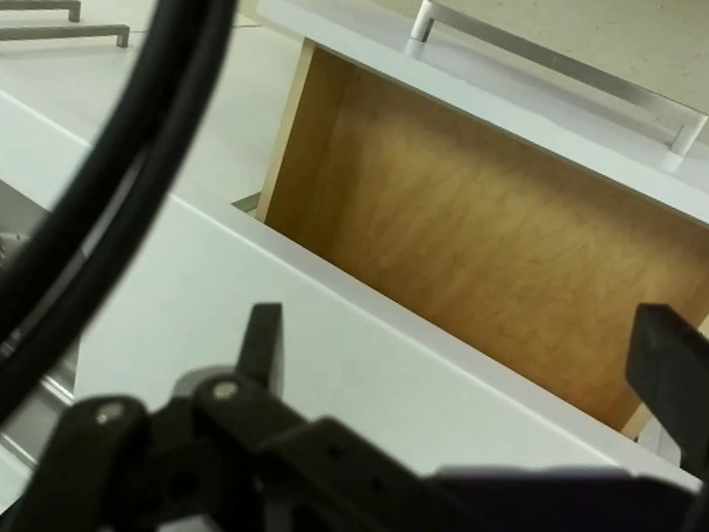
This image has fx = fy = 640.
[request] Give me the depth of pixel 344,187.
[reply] About 0.694 m
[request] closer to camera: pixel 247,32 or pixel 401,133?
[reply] Pixel 401,133
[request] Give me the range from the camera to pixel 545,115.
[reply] About 0.461 m
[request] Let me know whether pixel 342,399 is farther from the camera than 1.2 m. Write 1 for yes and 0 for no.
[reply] 0
